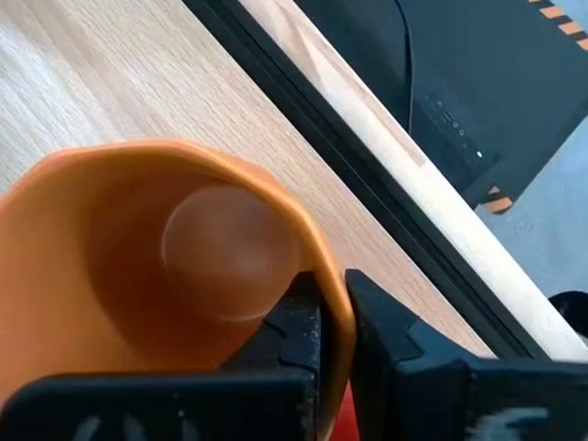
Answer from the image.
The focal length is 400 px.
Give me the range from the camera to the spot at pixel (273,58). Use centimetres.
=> 19.1 cm
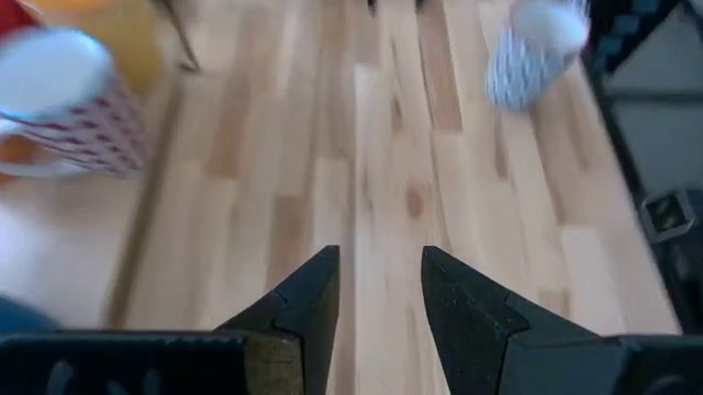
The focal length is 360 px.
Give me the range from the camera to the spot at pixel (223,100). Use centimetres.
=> 43.7 cm
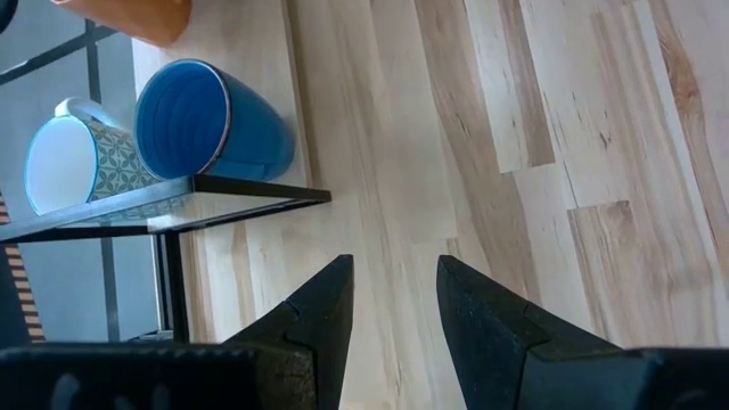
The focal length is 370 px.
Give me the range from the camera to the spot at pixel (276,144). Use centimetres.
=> 30.1 cm
